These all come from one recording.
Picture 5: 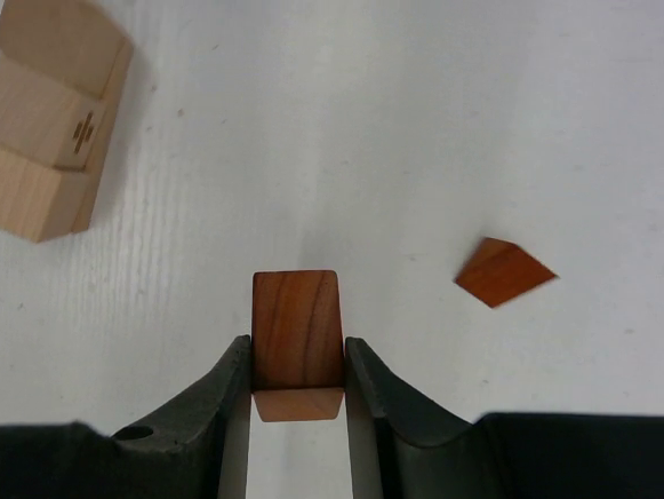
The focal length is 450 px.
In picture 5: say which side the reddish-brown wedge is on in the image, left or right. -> right
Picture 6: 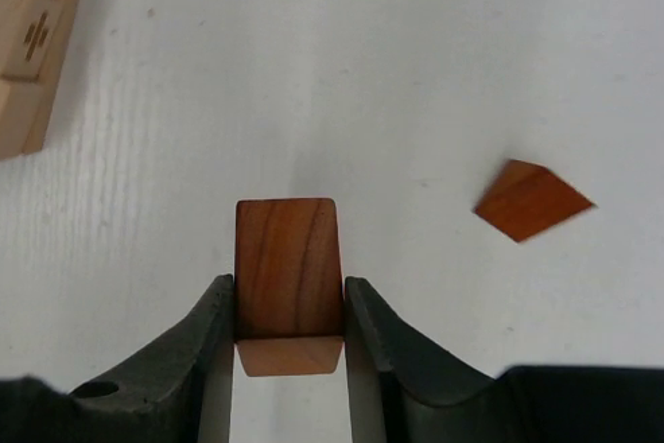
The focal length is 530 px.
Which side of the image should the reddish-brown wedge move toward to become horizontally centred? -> left
